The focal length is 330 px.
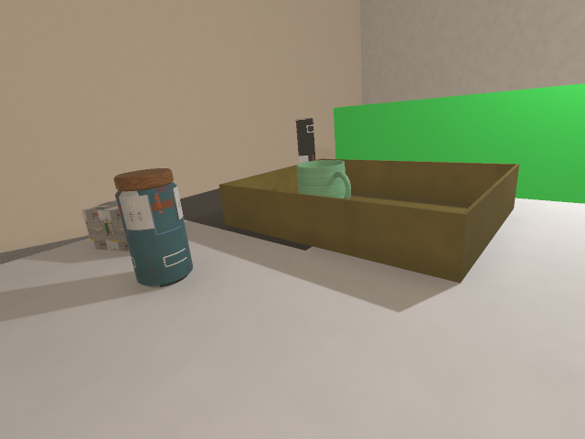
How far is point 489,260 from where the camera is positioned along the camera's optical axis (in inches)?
15.06

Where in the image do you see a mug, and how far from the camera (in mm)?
(324,178), 577 mm

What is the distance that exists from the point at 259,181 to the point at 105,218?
27.2cm

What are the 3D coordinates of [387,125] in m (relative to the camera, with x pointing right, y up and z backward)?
(0.296, 0.293, -1.017)

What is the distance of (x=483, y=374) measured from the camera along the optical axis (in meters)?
0.23

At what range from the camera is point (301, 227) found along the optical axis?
0.47 metres

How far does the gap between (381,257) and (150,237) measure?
10.61 inches

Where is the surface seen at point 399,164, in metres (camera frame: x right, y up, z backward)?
(0.216, 0.111, -0.653)

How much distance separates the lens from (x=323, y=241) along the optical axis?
45.0cm

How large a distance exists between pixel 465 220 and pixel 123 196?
35.3 centimetres

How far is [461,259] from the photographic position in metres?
0.33

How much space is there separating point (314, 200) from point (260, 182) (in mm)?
231

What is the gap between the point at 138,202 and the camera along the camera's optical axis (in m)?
0.35

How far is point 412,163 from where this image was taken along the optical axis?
2.084ft

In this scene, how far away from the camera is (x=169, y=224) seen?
0.37 meters

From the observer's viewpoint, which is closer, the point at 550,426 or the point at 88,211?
the point at 550,426

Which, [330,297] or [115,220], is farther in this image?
[115,220]

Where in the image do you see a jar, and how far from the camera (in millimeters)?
(154, 226), 360 millimeters
